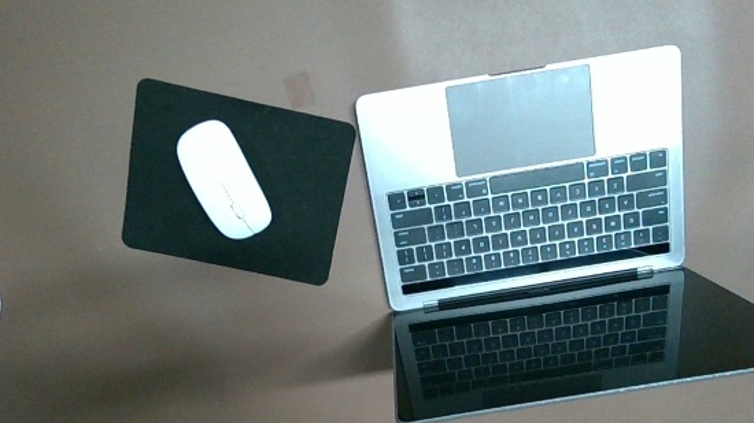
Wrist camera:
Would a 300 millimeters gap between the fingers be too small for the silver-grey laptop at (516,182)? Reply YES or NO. NO.
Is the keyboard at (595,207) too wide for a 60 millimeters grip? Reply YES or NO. YES.
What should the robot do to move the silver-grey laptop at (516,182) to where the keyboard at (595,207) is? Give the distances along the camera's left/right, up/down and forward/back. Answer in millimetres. 80 millimeters right, 22 millimeters down, 8 millimeters forward.
